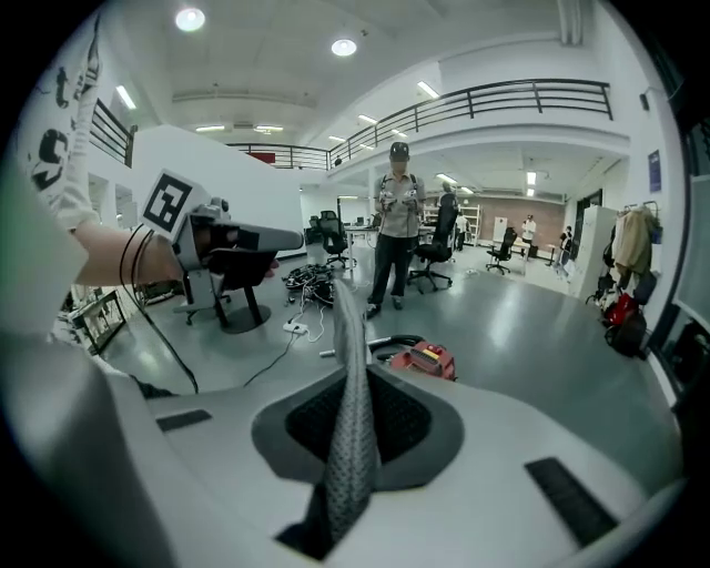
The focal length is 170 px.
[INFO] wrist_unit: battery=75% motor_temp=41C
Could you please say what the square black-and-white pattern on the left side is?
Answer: It is a printed visual marker, similar to those used for tracking.
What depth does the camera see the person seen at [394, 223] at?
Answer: About 141 cm from the camera.
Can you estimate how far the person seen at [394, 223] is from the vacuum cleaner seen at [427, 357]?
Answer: Roughly 118 cm in a straight line.
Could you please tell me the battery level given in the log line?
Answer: 75%
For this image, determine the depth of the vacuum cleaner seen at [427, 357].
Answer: Maybe 52 cm.
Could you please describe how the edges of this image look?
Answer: The edges are dark and curved, as in a wide fisheye view.
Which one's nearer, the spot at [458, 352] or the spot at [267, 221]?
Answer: That would be the spot at [458, 352].
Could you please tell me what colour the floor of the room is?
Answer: Grey-green
